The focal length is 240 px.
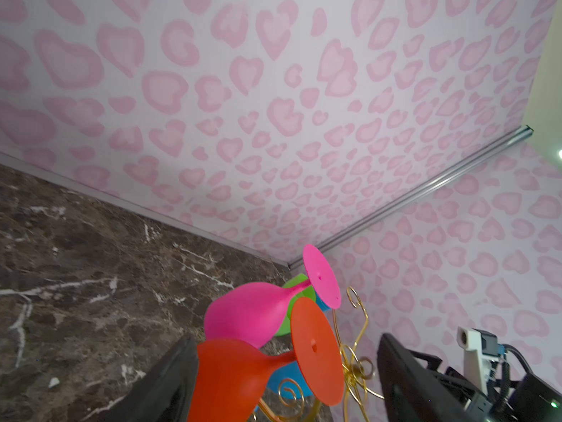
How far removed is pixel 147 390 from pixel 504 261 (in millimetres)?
977

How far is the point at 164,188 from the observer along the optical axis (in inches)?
21.86

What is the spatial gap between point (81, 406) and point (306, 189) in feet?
1.978

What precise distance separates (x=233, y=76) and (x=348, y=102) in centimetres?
25.9

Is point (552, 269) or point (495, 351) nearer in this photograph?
point (495, 351)

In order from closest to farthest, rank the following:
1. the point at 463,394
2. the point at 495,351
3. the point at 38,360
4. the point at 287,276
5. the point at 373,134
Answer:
the point at 38,360
the point at 463,394
the point at 495,351
the point at 373,134
the point at 287,276

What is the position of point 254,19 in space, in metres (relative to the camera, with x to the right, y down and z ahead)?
(-0.041, -0.272, 0.365)

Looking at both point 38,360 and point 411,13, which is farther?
point 411,13

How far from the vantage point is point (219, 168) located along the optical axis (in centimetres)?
55.9

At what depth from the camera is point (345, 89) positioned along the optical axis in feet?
1.655

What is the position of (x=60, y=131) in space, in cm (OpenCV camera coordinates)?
(-36.2, -12.3, 40.1)

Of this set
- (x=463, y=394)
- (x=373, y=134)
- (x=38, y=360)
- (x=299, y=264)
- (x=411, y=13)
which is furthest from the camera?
(x=299, y=264)

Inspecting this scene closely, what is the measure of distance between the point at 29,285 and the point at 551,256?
1164 millimetres

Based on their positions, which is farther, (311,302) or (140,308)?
(140,308)

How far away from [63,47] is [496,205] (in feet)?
3.622

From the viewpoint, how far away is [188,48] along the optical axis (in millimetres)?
368

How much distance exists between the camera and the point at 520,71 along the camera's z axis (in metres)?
0.604

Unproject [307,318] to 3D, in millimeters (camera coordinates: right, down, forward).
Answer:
(22, 86, 206)

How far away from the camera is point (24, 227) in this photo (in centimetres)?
36.3

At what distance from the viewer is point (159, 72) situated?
0.380 metres

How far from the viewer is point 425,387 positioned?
6.5cm

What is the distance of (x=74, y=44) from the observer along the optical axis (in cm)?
32.5

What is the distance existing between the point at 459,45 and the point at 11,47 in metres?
0.762
